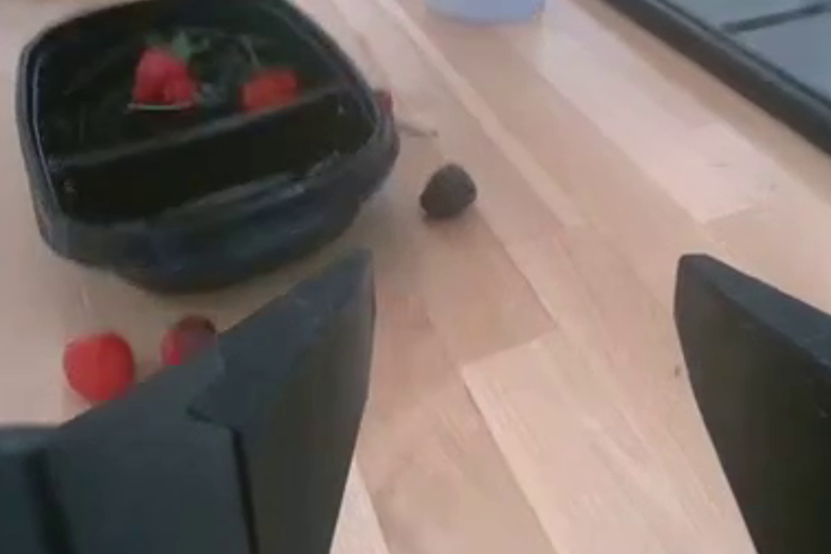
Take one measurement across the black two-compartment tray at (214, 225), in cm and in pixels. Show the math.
Real span ≈ 15.2 cm
Edges: (29, 173), (376, 104)
Span in the image = √((376 - 29)² + (173 - 104)²) = 354 px
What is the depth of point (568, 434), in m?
0.257
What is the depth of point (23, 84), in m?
0.353
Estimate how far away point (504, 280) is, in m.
0.318
